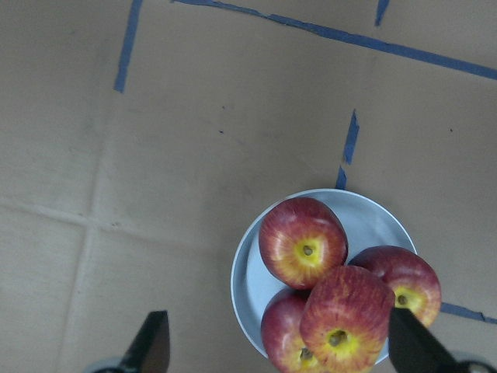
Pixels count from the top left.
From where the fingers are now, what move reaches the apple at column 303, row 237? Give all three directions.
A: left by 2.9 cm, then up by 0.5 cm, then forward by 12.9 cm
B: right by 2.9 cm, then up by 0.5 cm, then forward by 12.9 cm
B
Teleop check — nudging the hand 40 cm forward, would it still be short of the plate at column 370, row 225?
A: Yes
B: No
B
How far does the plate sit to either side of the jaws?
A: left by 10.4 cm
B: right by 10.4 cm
B
